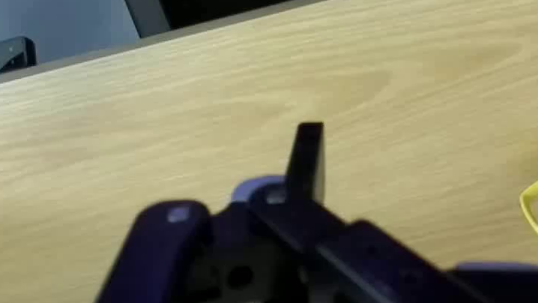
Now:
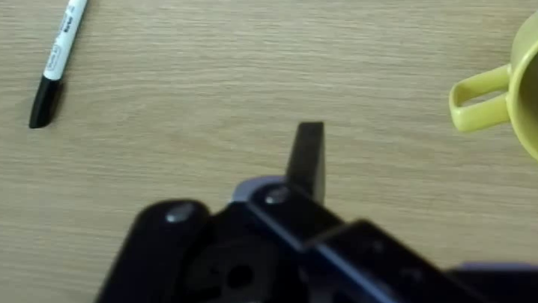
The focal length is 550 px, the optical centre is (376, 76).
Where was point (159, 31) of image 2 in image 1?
hidden
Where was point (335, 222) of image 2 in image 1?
on the gripper
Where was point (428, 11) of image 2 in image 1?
[485, 149]
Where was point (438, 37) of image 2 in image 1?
[495, 161]
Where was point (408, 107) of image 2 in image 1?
[483, 207]
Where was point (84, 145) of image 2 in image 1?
hidden
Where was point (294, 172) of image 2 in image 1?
on the gripper
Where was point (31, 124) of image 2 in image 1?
hidden
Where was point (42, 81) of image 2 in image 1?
hidden
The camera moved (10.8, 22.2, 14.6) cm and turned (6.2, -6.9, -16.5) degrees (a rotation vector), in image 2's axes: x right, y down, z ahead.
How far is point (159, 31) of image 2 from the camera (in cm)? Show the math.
Same point in image 1: hidden, so can't triangulate
Depth by eye ≈ 42.4 cm
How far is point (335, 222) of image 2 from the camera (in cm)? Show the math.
Same point in image 1: it moves with the camera, so can't triangulate
Depth by eye ≈ 10.5 cm
